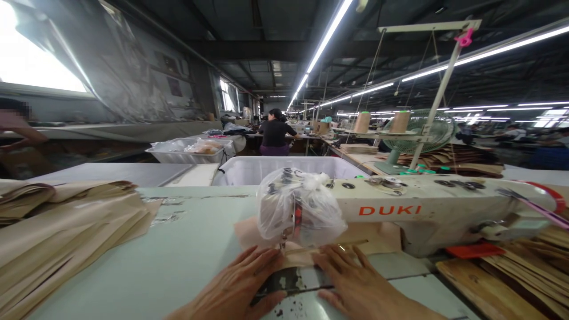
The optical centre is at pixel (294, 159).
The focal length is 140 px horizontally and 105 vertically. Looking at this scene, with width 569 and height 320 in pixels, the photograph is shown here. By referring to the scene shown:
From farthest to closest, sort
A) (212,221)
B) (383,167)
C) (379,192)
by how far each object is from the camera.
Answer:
(383,167) → (212,221) → (379,192)

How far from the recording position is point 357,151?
132.6 centimetres

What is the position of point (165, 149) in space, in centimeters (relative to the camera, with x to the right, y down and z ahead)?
(-131.3, -13.3, 139.5)

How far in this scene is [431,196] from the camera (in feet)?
0.749

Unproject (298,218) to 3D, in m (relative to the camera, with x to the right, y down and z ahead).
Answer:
(0.005, 0.096, 0.166)

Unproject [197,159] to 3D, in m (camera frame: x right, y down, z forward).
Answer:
(-0.964, 0.012, 1.368)

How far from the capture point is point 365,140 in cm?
151.2

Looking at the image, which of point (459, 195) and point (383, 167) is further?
point (383, 167)

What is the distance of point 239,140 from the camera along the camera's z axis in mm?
1939

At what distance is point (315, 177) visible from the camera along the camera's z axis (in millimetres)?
214

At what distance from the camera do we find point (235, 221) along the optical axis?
15.24 inches

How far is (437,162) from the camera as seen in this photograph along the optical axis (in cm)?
83.4

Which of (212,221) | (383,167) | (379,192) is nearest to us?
(379,192)

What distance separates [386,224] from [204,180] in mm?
743

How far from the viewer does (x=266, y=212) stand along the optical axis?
0.660 feet

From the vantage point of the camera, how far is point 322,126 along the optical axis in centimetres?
274.6

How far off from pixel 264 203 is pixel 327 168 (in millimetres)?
1110

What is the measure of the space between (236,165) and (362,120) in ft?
3.348

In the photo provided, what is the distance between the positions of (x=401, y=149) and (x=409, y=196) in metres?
0.929

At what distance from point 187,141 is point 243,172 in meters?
1.172

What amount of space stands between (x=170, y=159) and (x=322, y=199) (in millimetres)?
1807
